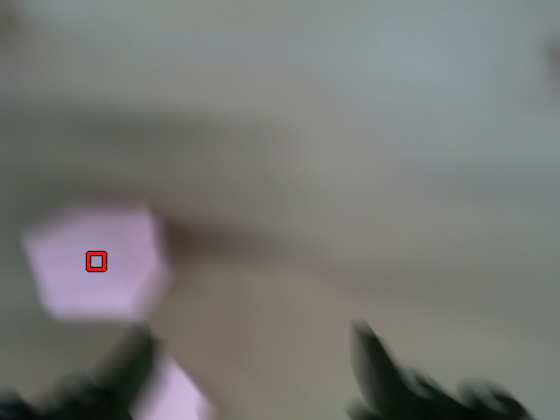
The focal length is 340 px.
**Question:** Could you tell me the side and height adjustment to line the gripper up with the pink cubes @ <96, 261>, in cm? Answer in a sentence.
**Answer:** Move 11.1 centimetres to the left and 2.0 centimetres up to align with the pink cubes @ <96, 261>.

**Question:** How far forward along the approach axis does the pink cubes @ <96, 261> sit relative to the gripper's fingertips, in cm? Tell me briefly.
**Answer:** 6.2 centimetres ahead.

